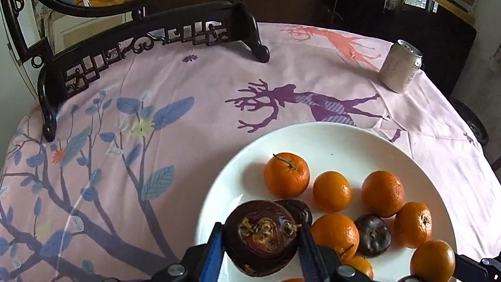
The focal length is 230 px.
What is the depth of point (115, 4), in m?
0.20
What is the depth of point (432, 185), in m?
0.20
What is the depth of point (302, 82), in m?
0.32
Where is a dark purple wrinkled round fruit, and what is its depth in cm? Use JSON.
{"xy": [261, 229], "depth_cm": 10.8}
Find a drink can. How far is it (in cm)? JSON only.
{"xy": [403, 62], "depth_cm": 30.2}
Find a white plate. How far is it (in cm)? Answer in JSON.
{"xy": [355, 161], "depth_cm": 23.3}
